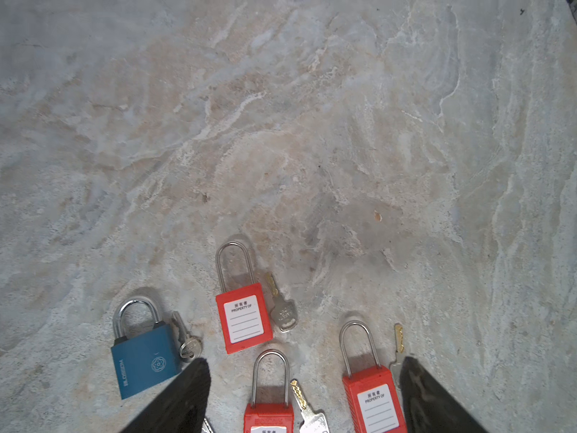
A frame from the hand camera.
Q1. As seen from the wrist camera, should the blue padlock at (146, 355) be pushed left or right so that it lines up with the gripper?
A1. right

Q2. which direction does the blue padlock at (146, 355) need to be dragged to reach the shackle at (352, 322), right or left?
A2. right

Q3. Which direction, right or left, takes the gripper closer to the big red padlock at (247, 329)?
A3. left

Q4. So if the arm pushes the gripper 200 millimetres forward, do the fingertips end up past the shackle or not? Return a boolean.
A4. True

